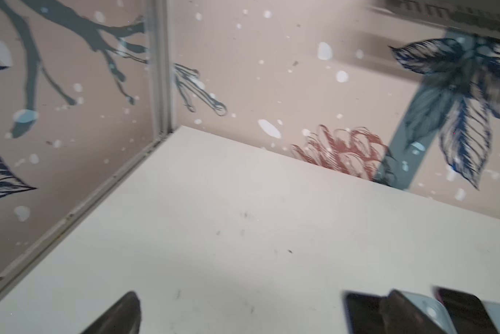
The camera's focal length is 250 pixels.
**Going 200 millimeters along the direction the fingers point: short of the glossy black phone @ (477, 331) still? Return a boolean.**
false

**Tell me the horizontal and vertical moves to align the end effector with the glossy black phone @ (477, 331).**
right 309 millimeters, down 270 millimeters

